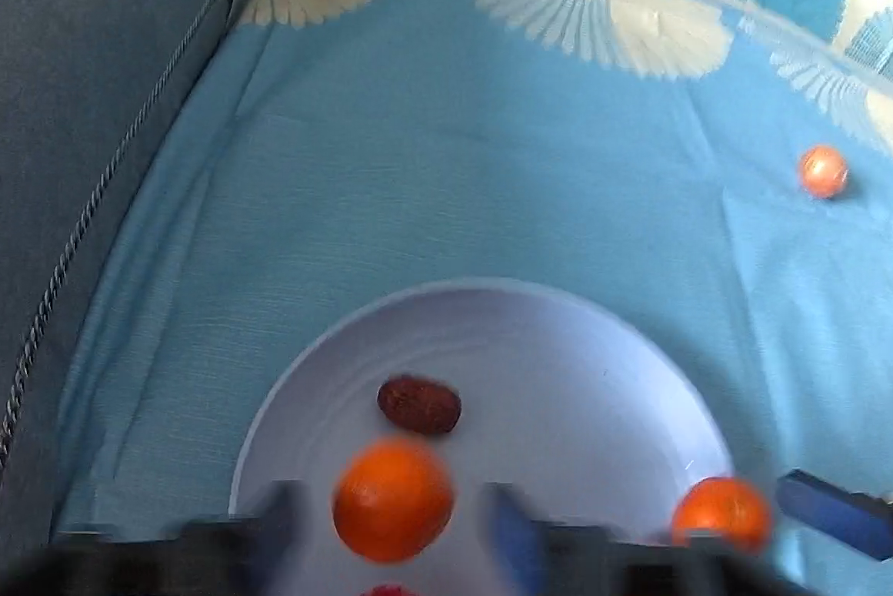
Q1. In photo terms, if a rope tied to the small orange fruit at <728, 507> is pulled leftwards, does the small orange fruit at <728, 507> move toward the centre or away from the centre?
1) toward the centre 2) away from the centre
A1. 1

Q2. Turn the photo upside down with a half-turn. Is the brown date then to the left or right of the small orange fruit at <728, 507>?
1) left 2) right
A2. 2

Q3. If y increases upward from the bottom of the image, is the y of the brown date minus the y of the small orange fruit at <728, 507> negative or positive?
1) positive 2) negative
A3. 1

